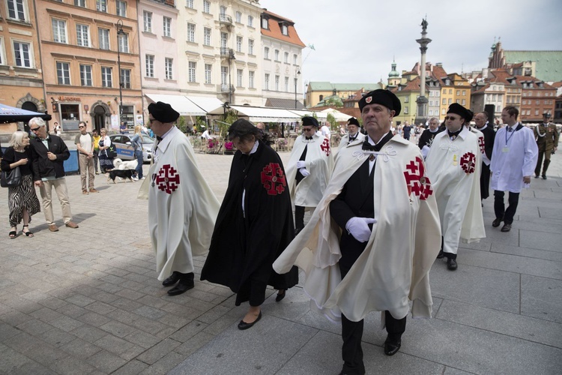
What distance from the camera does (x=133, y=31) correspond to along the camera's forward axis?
120 feet

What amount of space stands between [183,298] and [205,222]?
0.90 m

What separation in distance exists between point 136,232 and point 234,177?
4005 mm

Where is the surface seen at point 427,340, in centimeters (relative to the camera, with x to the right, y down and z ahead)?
(125, 131, 326)

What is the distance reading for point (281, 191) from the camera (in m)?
3.72

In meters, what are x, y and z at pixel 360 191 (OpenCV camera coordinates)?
(0.56, 0.03, 2.68)

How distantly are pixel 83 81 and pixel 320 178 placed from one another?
33.8 metres

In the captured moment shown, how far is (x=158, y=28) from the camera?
38.5 meters

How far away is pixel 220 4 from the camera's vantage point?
44.2 m

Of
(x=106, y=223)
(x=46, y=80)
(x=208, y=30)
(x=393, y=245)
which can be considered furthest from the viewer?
(x=208, y=30)

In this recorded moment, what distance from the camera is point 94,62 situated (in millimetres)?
34062

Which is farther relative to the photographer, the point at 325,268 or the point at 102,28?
the point at 102,28

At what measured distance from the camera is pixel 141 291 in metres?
4.45

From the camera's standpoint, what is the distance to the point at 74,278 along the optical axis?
15.9 feet

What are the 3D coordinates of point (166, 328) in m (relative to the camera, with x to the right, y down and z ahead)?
(-1.08, 1.33, 3.59)

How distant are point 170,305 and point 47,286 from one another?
1705 millimetres

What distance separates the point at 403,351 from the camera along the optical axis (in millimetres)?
3090

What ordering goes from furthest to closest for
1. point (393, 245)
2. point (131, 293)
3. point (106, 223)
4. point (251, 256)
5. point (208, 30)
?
1. point (208, 30)
2. point (106, 223)
3. point (131, 293)
4. point (251, 256)
5. point (393, 245)

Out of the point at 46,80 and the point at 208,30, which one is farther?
the point at 208,30

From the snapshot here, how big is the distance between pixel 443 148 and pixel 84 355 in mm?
4735

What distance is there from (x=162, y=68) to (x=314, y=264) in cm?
4046

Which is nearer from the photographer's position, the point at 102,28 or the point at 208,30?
the point at 102,28

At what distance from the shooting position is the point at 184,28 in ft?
134
